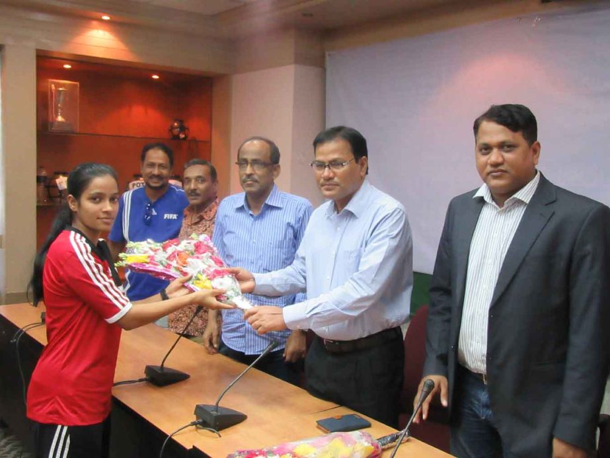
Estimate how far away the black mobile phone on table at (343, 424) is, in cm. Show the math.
Opposite edges: (318, 427), (368, 420)
Physical size ≈ 16.3 cm
Size in the image = √((368 - 318)² + (427 - 420)²) = 50 px
Focal length ≈ 580 px
Depth = focal length × physical size / size in the image = 580 × 16.3 / 50 = 189.1 cm
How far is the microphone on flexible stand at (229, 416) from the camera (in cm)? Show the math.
Opposite edges: (194, 412), (276, 344)
Physical size ≈ 34.8 cm
Size in the image = √((276 - 194)² + (412 - 344)²) = 107 px
Depth = focal length × physical size / size in the image = 580 × 34.8 / 107 = 188.6 cm
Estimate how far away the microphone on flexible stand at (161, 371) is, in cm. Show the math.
Opposite edges: (203, 308), (145, 375)
Physical size ≈ 35.4 cm
Size in the image = √((203 - 145)² + (375 - 308)²) = 89 px
Depth = focal length × physical size / size in the image = 580 × 35.4 / 89 = 230.7 cm
